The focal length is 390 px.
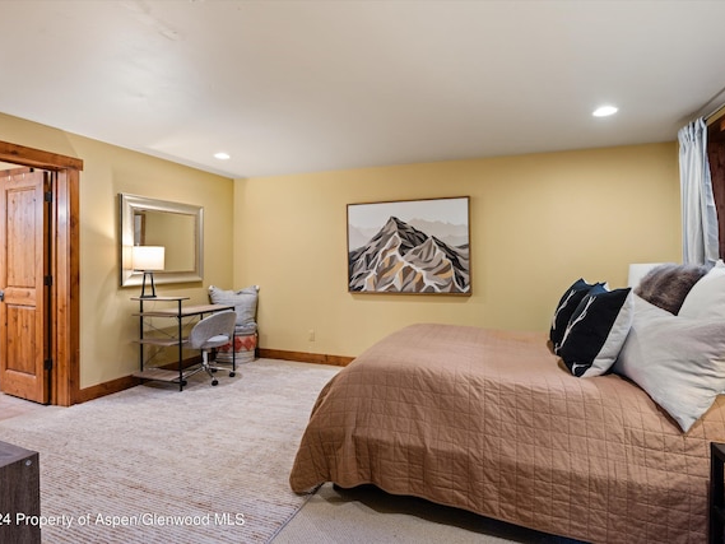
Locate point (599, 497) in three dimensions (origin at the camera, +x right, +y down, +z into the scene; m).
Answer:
(0.95, 0.90, 1.52)

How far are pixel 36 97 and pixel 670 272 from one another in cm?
436

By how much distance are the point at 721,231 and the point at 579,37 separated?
6.94ft

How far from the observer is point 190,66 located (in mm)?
2276

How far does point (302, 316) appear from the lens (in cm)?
492

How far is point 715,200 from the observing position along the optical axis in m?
2.92

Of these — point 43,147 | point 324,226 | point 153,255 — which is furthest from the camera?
point 324,226

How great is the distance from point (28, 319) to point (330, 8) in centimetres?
383

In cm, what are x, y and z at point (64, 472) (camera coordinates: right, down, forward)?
(-175, 118, 232)

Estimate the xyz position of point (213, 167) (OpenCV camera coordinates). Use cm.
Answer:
(-179, -125, 469)

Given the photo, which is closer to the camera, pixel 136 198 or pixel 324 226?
pixel 136 198

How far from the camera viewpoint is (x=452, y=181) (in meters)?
4.23

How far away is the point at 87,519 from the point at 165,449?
0.70 meters

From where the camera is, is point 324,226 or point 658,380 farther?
point 324,226

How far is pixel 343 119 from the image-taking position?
121 inches

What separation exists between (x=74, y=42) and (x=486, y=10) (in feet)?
6.82

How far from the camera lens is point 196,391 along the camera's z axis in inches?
148

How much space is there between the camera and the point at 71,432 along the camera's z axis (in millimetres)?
2874

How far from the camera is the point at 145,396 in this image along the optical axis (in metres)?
3.67

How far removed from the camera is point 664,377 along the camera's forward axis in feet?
4.94

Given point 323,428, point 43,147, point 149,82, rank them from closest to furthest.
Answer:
point 323,428 → point 149,82 → point 43,147

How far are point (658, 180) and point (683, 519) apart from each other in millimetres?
3188

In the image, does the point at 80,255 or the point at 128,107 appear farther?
the point at 80,255
